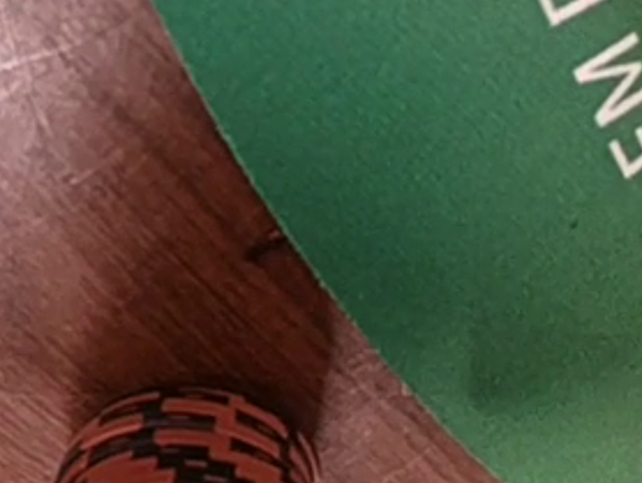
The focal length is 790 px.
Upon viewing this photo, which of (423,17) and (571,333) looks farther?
(571,333)

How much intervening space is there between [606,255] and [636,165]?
0.014 meters

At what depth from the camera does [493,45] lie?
0.094 m

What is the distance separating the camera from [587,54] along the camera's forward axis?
96mm

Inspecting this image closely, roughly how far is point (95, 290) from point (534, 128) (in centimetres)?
6.4

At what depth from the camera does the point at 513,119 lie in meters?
0.099

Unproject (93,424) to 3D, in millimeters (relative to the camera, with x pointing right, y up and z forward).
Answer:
(-33, -27, 109)

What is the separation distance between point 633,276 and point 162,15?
0.076 metres

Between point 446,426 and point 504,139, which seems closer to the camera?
point 504,139

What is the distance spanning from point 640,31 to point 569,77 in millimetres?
12

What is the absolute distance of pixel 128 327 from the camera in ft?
0.367

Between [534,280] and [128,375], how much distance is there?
0.061m

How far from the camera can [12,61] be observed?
93 mm

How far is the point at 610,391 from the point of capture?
0.120 metres

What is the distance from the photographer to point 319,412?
121 mm

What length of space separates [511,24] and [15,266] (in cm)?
7.5

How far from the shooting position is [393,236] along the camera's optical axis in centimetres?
10.5

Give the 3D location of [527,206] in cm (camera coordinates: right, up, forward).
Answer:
(2.8, 0.4, 10.4)

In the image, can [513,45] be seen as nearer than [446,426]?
Yes

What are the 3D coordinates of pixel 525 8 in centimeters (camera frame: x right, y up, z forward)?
(2.6, 2.8, 9.2)

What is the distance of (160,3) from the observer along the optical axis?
8.9 cm
